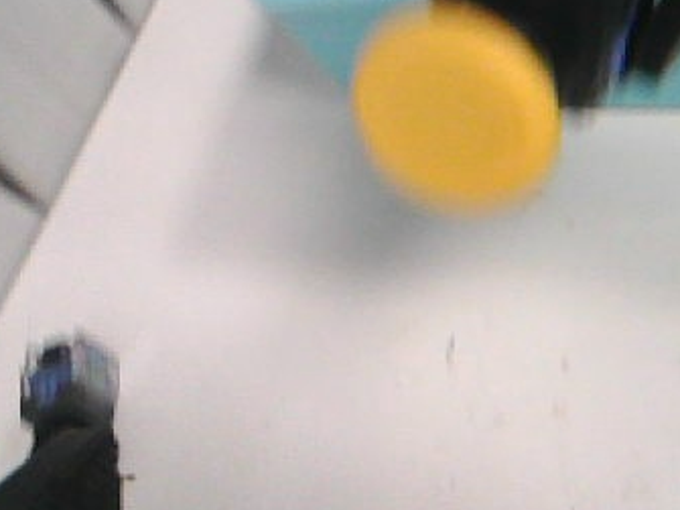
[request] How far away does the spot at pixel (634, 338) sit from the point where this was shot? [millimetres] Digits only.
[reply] 399
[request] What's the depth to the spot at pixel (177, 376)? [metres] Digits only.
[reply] 0.477
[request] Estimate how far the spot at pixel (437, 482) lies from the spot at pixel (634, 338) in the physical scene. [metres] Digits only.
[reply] 0.098
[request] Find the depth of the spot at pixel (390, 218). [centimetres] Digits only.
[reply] 47.1
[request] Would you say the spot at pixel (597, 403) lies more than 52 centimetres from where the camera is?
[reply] no
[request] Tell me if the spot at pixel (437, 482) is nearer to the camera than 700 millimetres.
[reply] yes
